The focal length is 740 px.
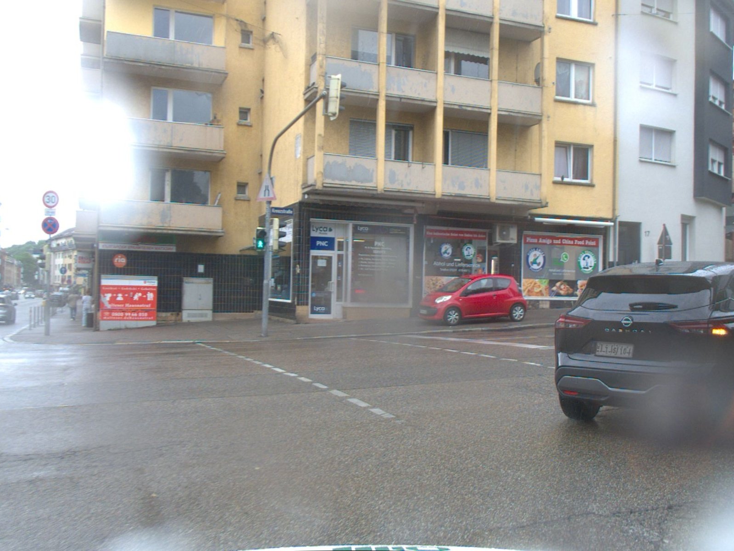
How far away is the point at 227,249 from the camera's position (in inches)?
1150

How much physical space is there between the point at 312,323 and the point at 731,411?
1860cm

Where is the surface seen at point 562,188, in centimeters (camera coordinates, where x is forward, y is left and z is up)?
(2766, -727, 308)

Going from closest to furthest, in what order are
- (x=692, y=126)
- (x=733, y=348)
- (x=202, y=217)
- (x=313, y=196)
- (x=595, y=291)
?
(x=733, y=348)
(x=595, y=291)
(x=313, y=196)
(x=202, y=217)
(x=692, y=126)

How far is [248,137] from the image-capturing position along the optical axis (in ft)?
97.0

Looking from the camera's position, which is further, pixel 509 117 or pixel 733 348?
pixel 509 117

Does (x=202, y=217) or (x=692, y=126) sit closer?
(x=202, y=217)

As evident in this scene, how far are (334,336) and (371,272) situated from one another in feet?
28.8

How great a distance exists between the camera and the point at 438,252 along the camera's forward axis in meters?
32.0

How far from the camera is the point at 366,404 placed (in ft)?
28.6

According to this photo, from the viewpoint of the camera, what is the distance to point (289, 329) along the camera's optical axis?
2204cm

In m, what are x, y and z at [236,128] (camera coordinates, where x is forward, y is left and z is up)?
(29.41, 5.21, 5.59)

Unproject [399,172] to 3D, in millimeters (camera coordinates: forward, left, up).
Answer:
(23872, -1044, 3155)

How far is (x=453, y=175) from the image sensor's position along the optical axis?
24649mm

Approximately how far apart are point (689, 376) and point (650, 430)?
80 centimetres

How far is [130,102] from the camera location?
2792 cm

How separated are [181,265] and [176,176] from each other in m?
3.38

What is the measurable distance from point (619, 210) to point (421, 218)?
8.25 metres

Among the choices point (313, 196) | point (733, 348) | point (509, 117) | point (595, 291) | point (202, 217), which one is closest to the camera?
point (733, 348)

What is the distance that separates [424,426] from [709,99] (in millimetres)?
29335

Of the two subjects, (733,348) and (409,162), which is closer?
(733,348)

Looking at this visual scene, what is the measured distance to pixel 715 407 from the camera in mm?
6227

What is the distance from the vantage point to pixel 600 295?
22.4 ft
